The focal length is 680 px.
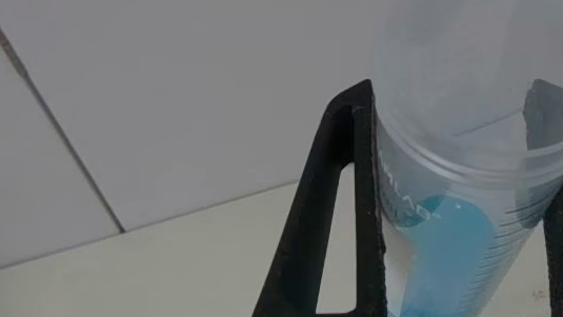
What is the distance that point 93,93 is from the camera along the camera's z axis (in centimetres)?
43.3

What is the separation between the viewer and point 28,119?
44.0 cm

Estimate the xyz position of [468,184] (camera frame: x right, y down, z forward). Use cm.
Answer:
(2.6, 0.4, 9.3)

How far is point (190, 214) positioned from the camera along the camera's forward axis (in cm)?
53.0

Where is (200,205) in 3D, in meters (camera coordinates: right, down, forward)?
(-0.057, 0.034, 0.520)

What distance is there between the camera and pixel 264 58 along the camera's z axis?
0.436 metres

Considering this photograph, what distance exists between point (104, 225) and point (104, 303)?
0.056 m

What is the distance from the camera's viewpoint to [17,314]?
50.5 centimetres

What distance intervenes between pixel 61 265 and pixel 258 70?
210mm

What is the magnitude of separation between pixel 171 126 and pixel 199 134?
0.065 feet

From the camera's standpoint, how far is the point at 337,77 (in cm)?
45.7

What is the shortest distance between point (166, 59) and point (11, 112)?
9.6 cm

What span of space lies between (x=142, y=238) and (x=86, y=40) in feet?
0.565

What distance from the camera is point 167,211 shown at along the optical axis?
52.0cm

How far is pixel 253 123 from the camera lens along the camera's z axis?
47.3 centimetres

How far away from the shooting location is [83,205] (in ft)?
1.637

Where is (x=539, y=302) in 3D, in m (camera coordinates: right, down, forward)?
(0.161, 0.091, 0.409)
